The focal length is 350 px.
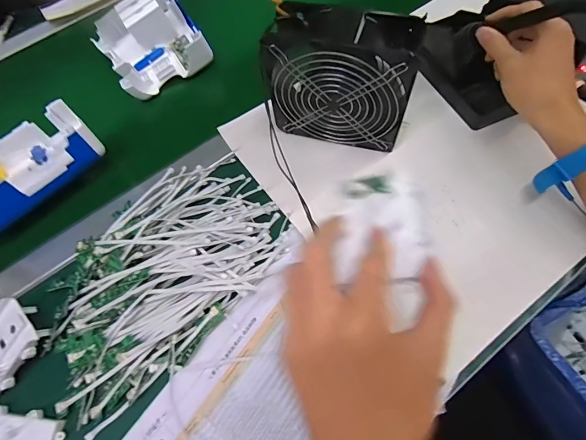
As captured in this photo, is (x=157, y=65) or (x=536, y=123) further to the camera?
(x=157, y=65)

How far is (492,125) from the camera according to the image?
417 millimetres

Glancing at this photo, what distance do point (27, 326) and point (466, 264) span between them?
0.46 metres

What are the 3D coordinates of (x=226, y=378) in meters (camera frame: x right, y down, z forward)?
(-0.063, 0.150, 0.342)

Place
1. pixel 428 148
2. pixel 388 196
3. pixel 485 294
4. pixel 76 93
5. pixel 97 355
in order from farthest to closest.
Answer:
pixel 76 93, pixel 428 148, pixel 485 294, pixel 97 355, pixel 388 196

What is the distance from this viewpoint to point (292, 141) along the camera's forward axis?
0.45m

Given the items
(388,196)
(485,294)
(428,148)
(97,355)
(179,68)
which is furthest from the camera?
(179,68)

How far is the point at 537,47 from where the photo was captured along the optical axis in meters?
0.33

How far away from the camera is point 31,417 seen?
1.086 ft

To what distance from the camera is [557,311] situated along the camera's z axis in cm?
47.5

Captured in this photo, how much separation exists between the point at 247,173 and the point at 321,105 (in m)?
0.12

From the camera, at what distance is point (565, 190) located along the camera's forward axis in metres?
0.36

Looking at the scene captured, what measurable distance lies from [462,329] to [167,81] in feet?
1.66

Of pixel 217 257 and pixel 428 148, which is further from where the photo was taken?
pixel 428 148

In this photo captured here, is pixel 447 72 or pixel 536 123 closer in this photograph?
pixel 536 123

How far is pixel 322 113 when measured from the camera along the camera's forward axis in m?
0.39

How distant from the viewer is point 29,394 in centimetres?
34.4

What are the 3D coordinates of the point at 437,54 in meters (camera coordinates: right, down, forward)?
(0.186, -0.214, 0.444)

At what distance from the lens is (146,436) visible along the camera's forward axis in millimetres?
324

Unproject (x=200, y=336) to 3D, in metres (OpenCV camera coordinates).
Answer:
(-0.091, 0.113, 0.348)

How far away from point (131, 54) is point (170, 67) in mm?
105

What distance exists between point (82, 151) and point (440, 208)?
1.392ft

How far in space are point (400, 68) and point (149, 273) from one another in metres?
0.31
